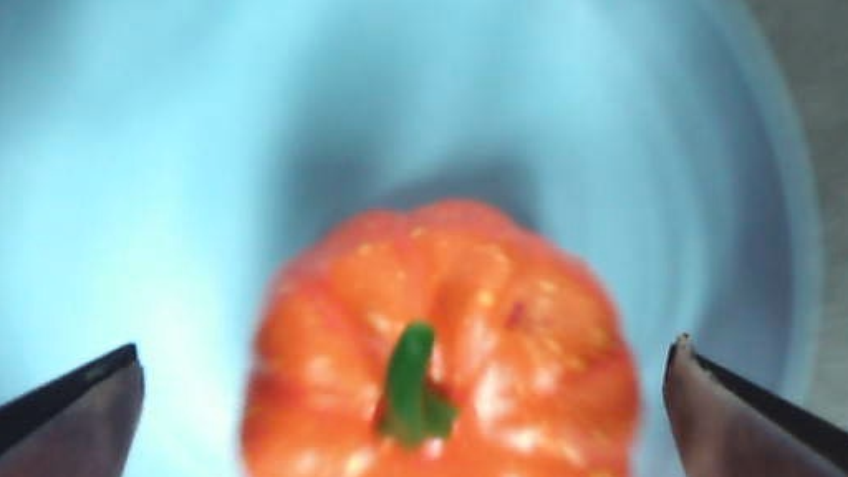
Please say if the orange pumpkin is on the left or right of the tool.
Right

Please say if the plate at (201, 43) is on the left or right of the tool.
Left

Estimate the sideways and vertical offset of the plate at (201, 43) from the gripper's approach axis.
4.9 cm to the left; 4.7 cm up

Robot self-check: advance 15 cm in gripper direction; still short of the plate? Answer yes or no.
No

